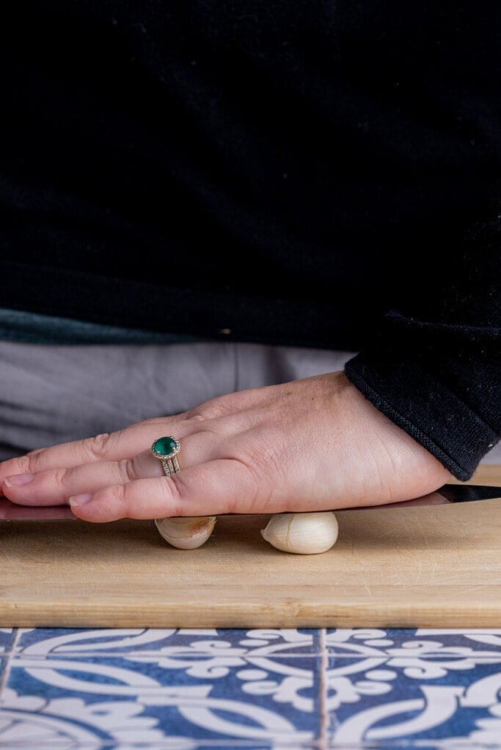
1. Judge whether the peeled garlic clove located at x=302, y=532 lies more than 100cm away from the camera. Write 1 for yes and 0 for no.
0
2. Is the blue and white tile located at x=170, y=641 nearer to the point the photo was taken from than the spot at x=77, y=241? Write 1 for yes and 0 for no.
1
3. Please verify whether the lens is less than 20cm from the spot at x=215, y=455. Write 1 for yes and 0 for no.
0
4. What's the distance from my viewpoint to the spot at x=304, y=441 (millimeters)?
482mm.
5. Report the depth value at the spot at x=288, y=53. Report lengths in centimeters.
57.3cm.
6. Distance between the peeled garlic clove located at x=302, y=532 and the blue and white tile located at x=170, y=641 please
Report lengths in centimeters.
7.1cm.
